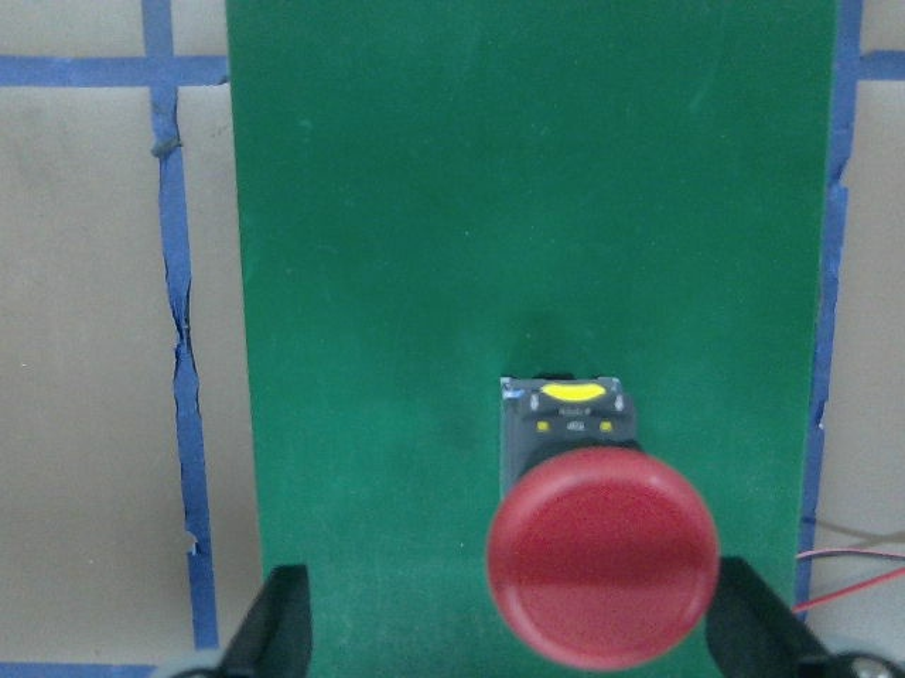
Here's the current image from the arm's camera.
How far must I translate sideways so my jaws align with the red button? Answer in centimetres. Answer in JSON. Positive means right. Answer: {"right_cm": 1.6}
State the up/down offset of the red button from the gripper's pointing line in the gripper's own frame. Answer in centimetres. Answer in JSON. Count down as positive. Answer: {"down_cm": -2.2}
